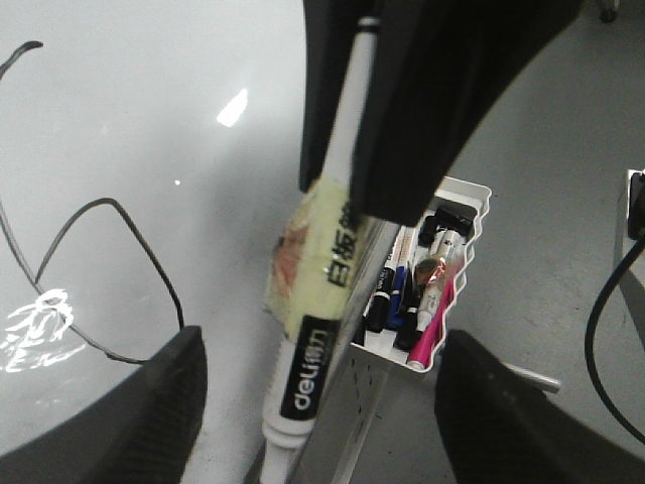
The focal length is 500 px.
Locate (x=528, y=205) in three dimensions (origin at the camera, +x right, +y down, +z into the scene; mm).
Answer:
(585, -47, 1422)

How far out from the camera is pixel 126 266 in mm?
204

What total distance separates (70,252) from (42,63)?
0.253ft

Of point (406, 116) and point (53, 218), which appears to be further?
point (53, 218)

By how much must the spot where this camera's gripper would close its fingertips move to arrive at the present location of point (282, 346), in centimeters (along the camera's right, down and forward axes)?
(-1.0, -0.2, 0.8)

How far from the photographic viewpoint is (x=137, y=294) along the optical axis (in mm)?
204

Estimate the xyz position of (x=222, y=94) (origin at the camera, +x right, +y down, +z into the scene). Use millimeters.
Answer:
(-51, -64, 251)

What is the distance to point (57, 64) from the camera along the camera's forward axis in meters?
0.204

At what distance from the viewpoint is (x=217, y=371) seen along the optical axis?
218mm

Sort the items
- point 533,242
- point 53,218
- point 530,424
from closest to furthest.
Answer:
point 530,424 < point 53,218 < point 533,242

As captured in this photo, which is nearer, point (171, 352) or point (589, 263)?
point (171, 352)

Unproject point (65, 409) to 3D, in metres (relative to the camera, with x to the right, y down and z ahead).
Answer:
(-0.092, 0.067, 0.180)

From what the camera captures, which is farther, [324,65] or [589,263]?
[589,263]

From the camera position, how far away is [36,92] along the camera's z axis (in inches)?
7.75

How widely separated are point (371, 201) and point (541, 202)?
4.727ft

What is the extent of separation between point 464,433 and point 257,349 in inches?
5.79

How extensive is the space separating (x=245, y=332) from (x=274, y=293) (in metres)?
0.100

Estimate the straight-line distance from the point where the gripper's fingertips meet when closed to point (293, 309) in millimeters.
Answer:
14

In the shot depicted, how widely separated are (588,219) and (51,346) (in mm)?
1449

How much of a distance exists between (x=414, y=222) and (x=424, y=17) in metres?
0.049

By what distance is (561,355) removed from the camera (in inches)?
46.14

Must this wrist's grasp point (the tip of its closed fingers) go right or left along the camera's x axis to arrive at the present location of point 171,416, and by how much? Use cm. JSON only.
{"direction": "left", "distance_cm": 2.7}

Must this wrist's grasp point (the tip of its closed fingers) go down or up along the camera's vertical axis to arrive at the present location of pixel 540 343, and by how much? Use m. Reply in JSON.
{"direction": "down", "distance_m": 0.256}

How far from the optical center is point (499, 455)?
0.084 metres

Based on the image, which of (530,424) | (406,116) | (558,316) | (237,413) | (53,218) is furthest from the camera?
(558,316)

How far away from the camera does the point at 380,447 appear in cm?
106.9

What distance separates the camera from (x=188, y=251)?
0.222 metres
